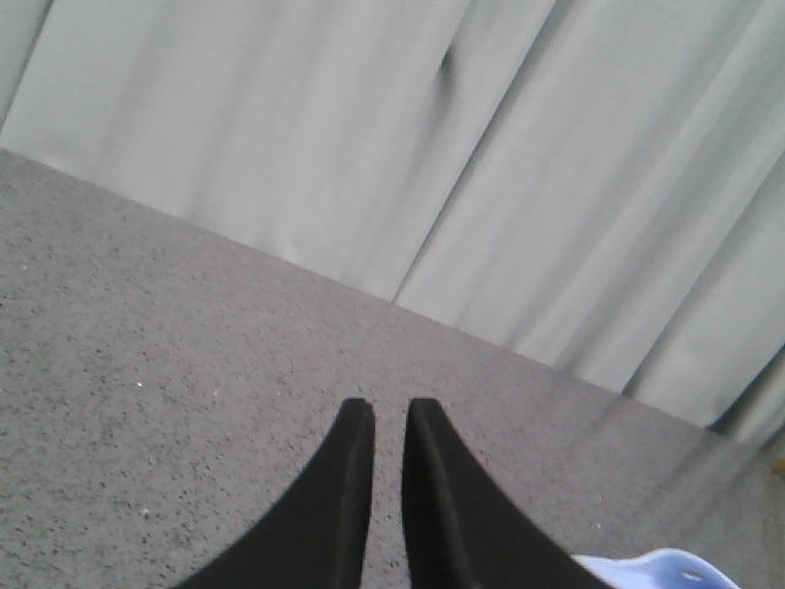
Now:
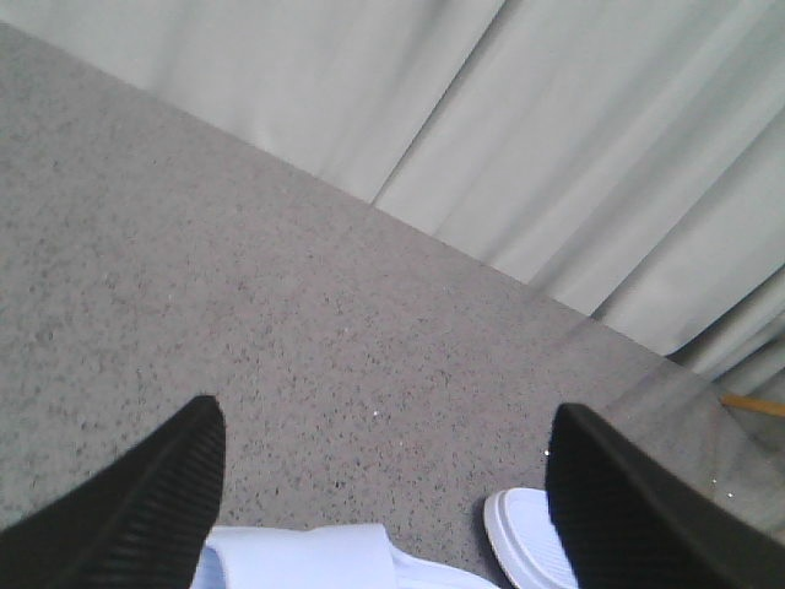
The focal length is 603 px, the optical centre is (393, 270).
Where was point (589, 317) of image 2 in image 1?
[620, 394]
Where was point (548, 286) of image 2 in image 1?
[573, 367]
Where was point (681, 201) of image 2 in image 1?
[689, 269]
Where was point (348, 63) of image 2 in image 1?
[360, 174]
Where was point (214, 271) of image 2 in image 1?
[253, 369]
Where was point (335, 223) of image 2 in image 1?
[360, 320]
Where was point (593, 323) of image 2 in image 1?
[625, 400]
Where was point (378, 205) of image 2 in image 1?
[398, 302]
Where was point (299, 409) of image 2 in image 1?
hidden
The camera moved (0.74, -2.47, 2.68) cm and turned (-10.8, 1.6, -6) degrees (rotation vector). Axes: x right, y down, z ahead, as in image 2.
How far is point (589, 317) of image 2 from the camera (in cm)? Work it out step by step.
Match in image 1: (620, 394)
Lens distortion: small
Without the rotation = (620, 394) rotated by (10.8, -1.6, 6) degrees = (588, 299)
Disparity in y = 299 - 317 = -18 px
Pixels from centre = 299 - 270 = 29 px
Depth = (focal length · move down - pixels from centre · move ahead) / disparity = (603 · (-2.47) - 29 · 2.68) / (-18) = (-1489.41 - 77.72) / (-18) = -1567.13 / (-18) = 87.1 cm
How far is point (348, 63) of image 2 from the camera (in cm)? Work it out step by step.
Match in image 1: (360, 174)
Lens distortion: small
Without the rotation = (360, 174) rotated by (10.8, -1.6, 6) degrees = (358, 48)
Disparity in y = 48 - 63 = -15 px
Pixels from centre = 48 - 270 = -222 px
Depth = (focal length · move down - pixels from centre · move ahead) / disparity = (603 · (-2.47) - (-222) · 2.68) / (-15) = (-1489.41 - (-594.96)) / (-15) = -894.45 / (-15) = 59.6 cm
